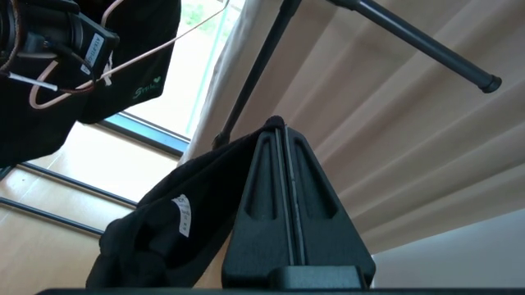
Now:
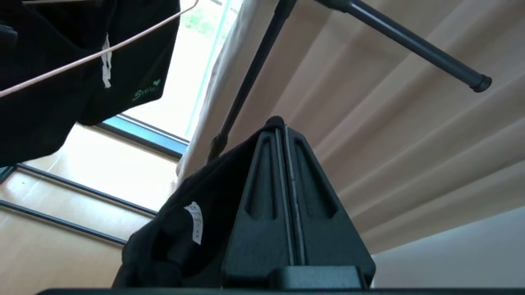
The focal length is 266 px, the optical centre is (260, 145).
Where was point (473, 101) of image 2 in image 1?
[478, 103]
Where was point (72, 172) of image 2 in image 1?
[72, 169]
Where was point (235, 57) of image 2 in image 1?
[237, 55]
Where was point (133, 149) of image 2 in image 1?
[133, 147]
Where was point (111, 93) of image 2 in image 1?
[112, 90]
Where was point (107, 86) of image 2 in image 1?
[108, 84]
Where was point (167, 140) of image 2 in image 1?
[168, 138]
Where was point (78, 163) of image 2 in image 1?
[78, 160]
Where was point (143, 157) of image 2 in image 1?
[144, 155]
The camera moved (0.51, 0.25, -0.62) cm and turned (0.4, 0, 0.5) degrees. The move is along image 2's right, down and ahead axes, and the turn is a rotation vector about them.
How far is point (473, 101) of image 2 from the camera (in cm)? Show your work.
Match in image 1: (478, 103)
Lens distortion: small
Without the rotation = (478, 103) rotated by (-0.4, 0, -0.5) degrees = (477, 103)
Parallax in x = 477 − 473 = 4 px, too small to triangulate
Estimated depth ≈ 59.6 cm
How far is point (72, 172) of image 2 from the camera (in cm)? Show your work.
Match in image 1: (72, 169)
Lens distortion: small
Without the rotation = (72, 169) rotated by (-0.4, 0, -0.5) degrees = (72, 173)
Parallax in y = 173 − 172 = 1 px, too small to triangulate
Estimated depth ≈ 109.6 cm
